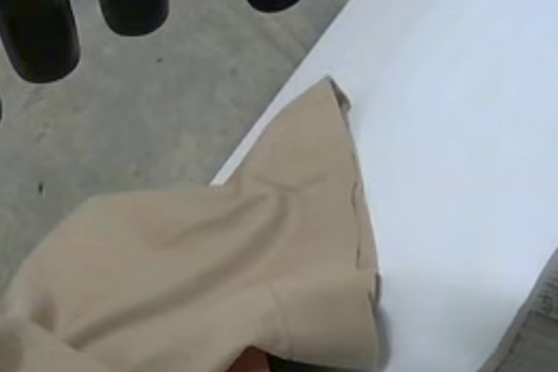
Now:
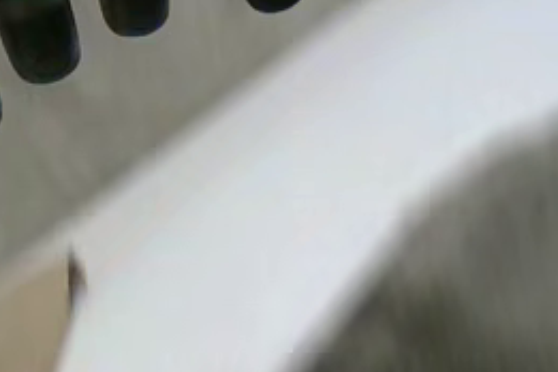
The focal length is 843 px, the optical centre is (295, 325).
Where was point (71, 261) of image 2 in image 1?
[334, 85]
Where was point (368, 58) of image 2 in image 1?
out of view
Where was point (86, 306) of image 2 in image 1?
[360, 119]
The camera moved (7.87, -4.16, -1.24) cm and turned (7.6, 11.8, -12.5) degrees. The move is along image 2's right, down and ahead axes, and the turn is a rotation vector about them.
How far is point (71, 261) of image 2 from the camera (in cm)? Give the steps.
Match in image 1: (334, 85)
Lens distortion: small
With the camera's turn undone = (334, 85) rotated by (-7.6, -11.8, 12.5) degrees = (200, 196)
Disparity in x = 200 - 71 = 129 px
Pixels from centre = 200 - 295 = -95 px
Depth = (focal length × move right - pixels from centre × move ahead) / disparity = (843 × 7.87 - (-95) × (-1.24)) / 129 = (6634.41 - 117.8) / 129 = 6516.61 / 129 = 50.5 cm
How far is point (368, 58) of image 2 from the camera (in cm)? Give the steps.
Match in image 1: out of view, so can't triangulate
Depth ≈ 61.2 cm
